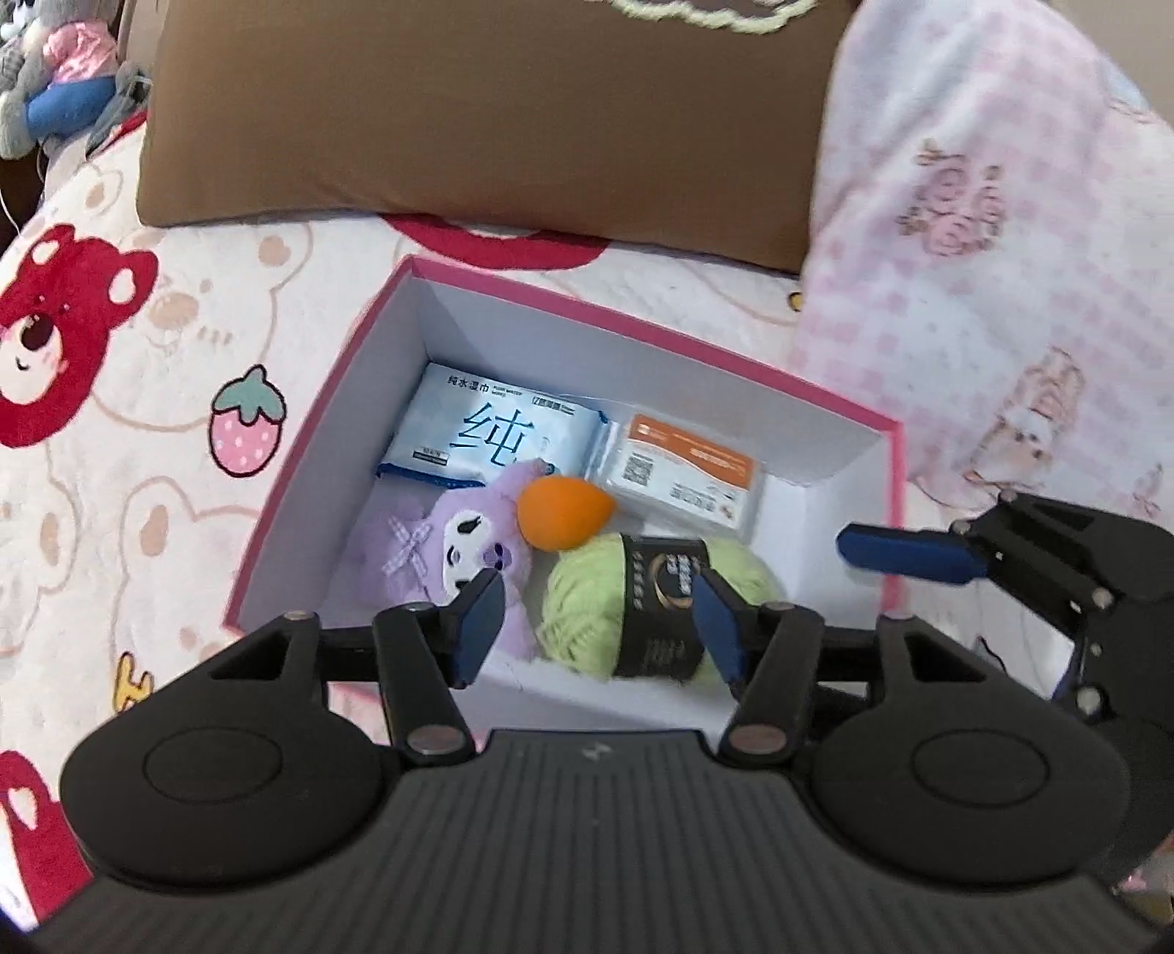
Taking depth into account, the orange egg-shaped sponge at [560, 511] and the cartoon-print blanket at [943, 310] are 10.8 inches apart.
Edge to edge, the orange egg-shaped sponge spans 1.9 inches.
